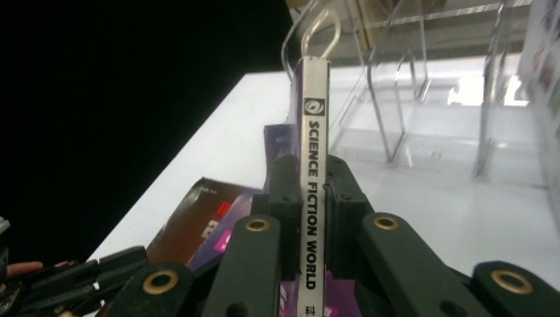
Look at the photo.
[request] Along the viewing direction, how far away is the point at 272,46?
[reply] That's 1502 mm.
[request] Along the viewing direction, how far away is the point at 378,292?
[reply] That's 69 mm.
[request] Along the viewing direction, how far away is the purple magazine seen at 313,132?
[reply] That's 86 mm.
